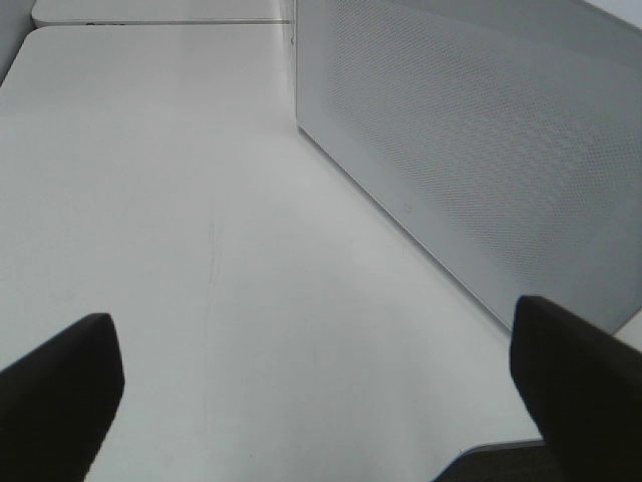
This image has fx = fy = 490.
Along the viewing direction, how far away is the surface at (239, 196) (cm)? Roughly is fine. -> 48 cm
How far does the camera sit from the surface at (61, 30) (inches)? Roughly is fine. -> 26 in
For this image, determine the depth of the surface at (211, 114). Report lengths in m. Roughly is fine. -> 0.56 m
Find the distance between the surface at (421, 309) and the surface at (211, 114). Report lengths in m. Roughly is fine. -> 0.32 m
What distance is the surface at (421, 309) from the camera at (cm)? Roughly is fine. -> 40 cm
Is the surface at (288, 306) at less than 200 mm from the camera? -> No
